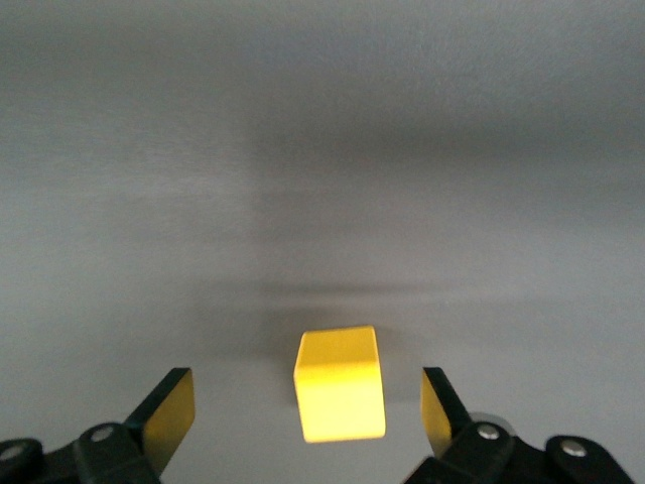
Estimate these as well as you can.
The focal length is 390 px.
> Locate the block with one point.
column 341, row 397
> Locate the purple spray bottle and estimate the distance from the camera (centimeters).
I can't answer that: there isn't a purple spray bottle in the photo.
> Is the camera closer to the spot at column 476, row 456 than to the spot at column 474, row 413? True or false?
true
